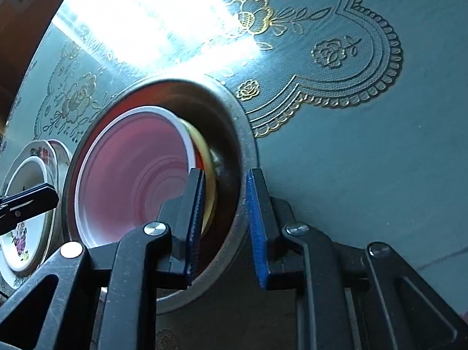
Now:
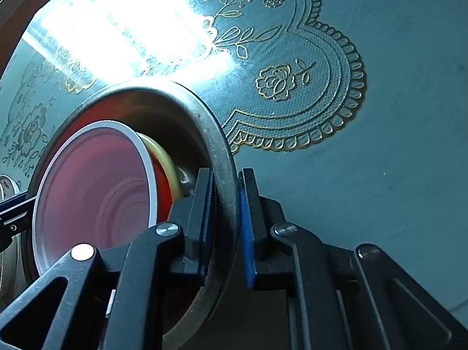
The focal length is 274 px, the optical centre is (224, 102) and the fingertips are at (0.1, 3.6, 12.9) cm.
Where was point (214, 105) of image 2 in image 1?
[276, 70]
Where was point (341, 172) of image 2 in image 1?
[385, 126]
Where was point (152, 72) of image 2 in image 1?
[213, 42]
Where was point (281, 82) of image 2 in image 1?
[333, 53]
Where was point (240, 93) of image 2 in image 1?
[299, 61]
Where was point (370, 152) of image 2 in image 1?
[407, 111]
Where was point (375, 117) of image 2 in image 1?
[410, 84]
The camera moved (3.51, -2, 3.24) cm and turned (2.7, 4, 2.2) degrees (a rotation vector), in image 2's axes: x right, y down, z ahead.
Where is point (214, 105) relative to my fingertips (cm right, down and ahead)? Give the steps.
In image 1: (276, 70)
Lens distortion: small
Corrected for the turn = (276, 70) rotated by (-2.7, -4, -2.2) degrees = (255, 82)
Shift in x = 255 − 214 = 41 px
Pixels from centre = 255 − 224 = 31 px
Depth = (focal length × move right − pixels from centre × move ahead) / shift = (274 × 3.51 − 31 × 3.24) / 41 = (961.74 − 100.44) / 41 = 861.3 / 41 = 21.0 cm
Right of the camera = (x − centre x) × depth / focal length = (214 − 224) × 21.0 / 274 = -0.8 cm
Down from the camera = (y − centre y) × depth / focal length = (105 − 102) × 21.0 / 274 = 0.2 cm
Offset = (right, down, depth) − fingertips = (-0.8, 0.2, 21.0) − (0.1, 3.6, 12.9) = (-0.9, -3.4, 8.1) cm
Would the fingertips close on that exact spot? no
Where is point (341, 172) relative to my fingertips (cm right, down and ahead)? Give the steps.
In image 1: (385, 126)
Lens distortion: too large to triangulate
Depth by eye ≈ 14.2 cm
Right of the camera ≈ 6.6 cm
Down from the camera ≈ 4.0 cm
Offset = (right, down, depth) − fingertips = (6.6, 4.0, 14.2) − (0.1, 3.6, 12.9) = (6.5, 0.4, 1.3) cm
Would the fingertips close on that exact spot? no
